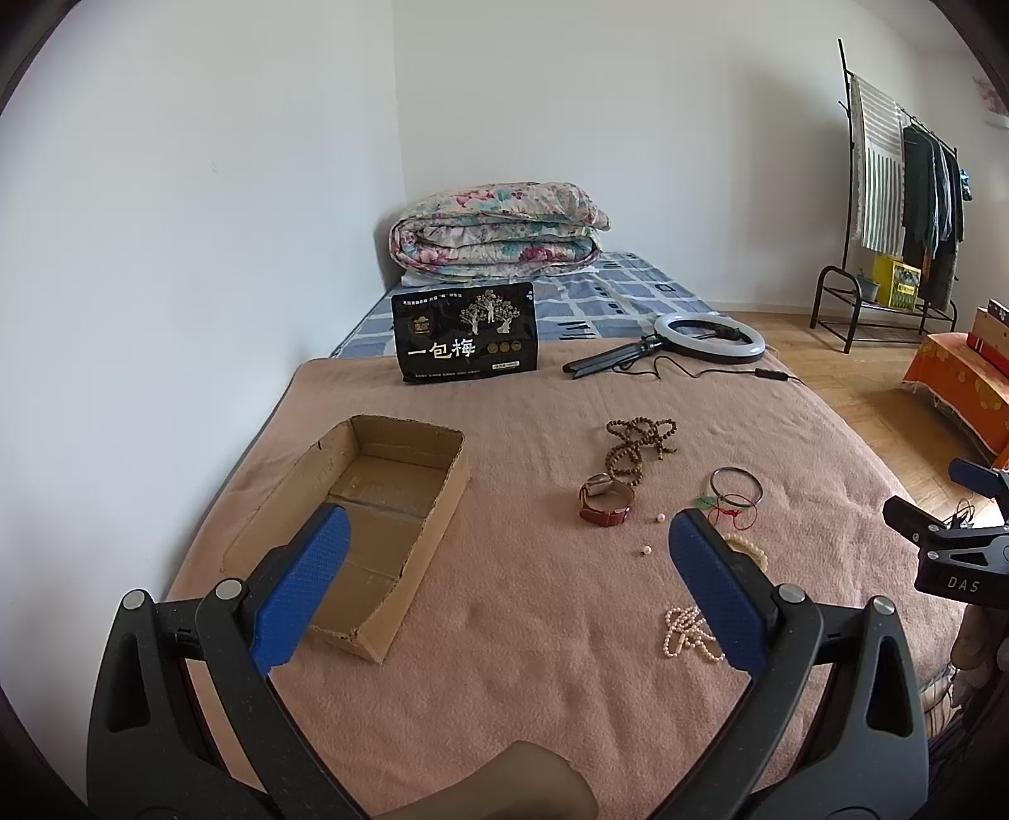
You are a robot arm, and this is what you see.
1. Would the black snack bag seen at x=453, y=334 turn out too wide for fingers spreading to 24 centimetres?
no
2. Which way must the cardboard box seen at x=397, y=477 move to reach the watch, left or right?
right
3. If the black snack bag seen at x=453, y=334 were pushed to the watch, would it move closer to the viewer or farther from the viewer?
closer
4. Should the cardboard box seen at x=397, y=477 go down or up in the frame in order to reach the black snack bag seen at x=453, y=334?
up
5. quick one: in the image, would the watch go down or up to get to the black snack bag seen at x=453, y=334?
up
